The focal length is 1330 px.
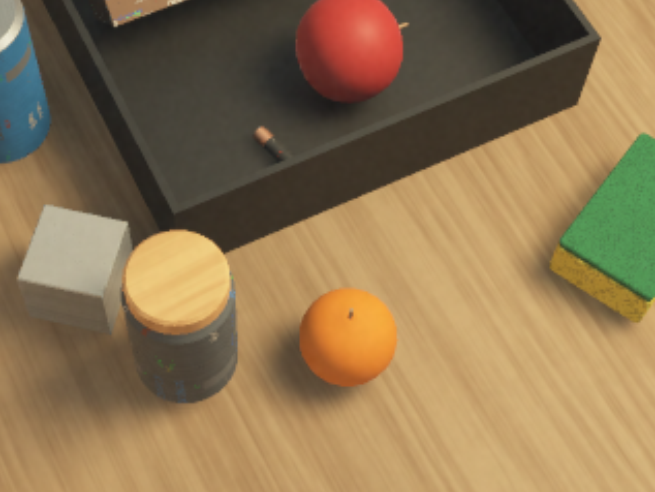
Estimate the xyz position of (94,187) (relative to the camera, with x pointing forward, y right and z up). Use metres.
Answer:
(0.882, -0.156, 0.039)

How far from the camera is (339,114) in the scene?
91.4 cm

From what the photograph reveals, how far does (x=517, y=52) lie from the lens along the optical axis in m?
0.945

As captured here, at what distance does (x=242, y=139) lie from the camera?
901 millimetres

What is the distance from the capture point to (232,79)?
92.5 centimetres

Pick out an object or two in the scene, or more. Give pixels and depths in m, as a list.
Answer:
- sponge (639, 226): 0.841 m
- cube (75, 269): 0.792 m
- jar (180, 315): 0.714 m

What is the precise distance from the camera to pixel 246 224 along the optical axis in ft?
2.765

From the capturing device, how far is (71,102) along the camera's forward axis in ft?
2.998

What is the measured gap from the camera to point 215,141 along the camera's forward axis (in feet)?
2.951

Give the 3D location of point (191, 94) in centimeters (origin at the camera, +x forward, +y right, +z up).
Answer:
(91.7, -9.5, 10.5)

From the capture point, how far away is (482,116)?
87.5 centimetres
